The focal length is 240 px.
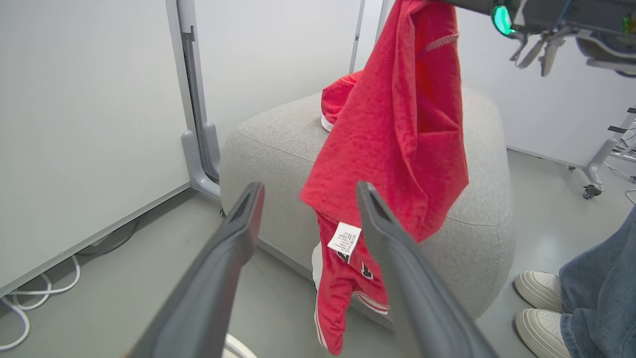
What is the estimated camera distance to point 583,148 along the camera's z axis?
1106 millimetres

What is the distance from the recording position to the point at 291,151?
0.434 metres

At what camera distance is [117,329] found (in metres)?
0.458

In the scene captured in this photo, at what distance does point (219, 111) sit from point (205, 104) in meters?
0.062

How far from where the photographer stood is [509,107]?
1171 mm

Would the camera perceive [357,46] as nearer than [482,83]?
No

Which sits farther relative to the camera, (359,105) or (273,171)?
(273,171)

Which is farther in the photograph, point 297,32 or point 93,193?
point 297,32

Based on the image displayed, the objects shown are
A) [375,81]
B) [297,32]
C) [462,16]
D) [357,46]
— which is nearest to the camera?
[375,81]

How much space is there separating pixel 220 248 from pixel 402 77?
0.651ft

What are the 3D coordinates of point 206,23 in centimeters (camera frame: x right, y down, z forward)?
(-29.0, -38.8, 61.9)

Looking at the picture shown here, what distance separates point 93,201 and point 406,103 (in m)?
0.670

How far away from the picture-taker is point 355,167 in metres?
0.242

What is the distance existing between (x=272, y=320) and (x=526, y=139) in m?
1.436

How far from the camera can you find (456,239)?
316mm

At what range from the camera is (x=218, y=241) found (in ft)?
0.251

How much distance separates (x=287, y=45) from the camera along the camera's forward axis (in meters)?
0.927

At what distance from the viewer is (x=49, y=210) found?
454 millimetres

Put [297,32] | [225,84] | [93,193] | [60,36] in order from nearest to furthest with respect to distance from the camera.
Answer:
[60,36] < [93,193] < [225,84] < [297,32]

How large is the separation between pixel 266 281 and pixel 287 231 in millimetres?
195

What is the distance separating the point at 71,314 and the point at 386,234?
28.14 inches

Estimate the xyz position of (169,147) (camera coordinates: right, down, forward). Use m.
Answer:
(-0.402, -0.066, 0.650)

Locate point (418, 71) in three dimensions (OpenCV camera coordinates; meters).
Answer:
(0.089, -0.089, 0.213)
